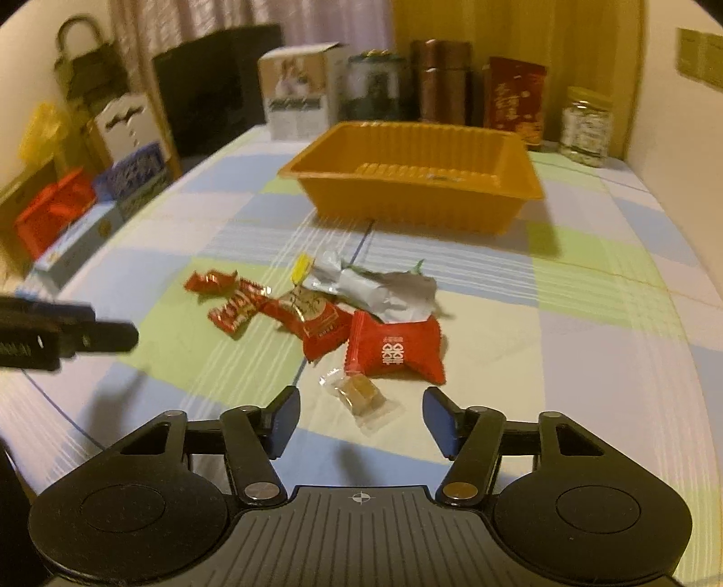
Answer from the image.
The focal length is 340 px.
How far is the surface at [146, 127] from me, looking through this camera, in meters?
roughly 1.093 m

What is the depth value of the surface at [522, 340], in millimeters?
roughly 234 mm

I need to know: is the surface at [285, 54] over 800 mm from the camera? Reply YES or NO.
NO

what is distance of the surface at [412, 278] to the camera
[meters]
roughly 0.248 m

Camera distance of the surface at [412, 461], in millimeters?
roughly 181 mm

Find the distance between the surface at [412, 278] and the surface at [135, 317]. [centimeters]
roughly 26.6 cm

